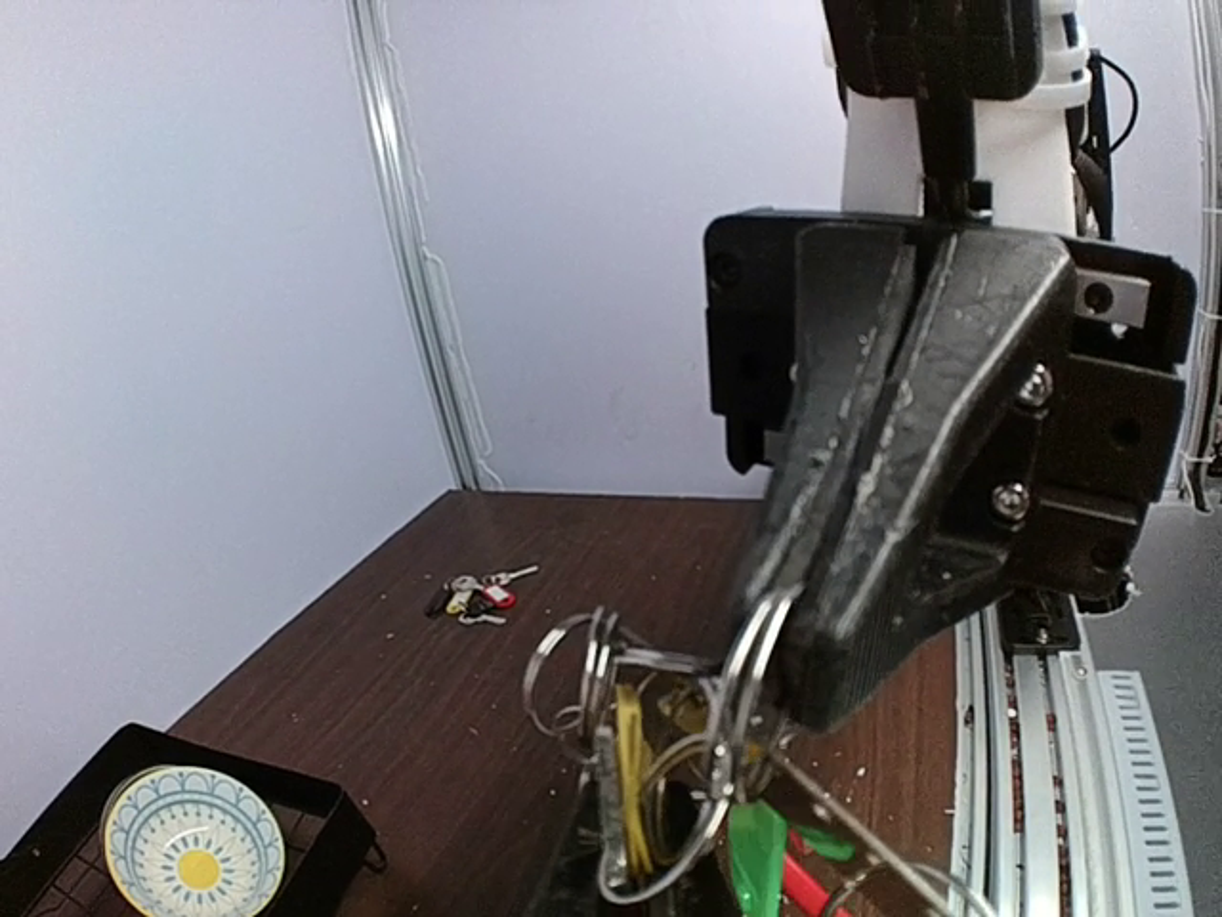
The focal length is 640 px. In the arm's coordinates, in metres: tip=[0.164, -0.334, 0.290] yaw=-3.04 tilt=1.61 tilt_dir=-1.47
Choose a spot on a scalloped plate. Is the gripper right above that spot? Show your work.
Scalloped plate: at (193, 841)
Where the gripper would land: below the picture
Error right in the picture ~ -0.351 m
Error up in the picture ~ 0.133 m
Picture right, in the arm's axes = (cos(yaw), sin(yaw)) = (cos(-3.04), sin(-3.04)) = (-0.995, -0.101)
Picture up, in the arm's axes = (-sin(yaw), cos(yaw)) = (0.101, -0.995)
Move = error right * picture right + error up * picture up = -0.351 * (-0.995, -0.101) + 0.133 * (0.101, -0.995) = (0.363, -0.097) m
Target = tip + move = (0.164, -0.334) + (0.363, -0.097) = (0.527, -0.431) m
Length of the move = sqrt(0.363**2 + (-0.097)**2) = 0.376 m
Lined up (within 0.02 m)? 0.376 >= 0.02, so no
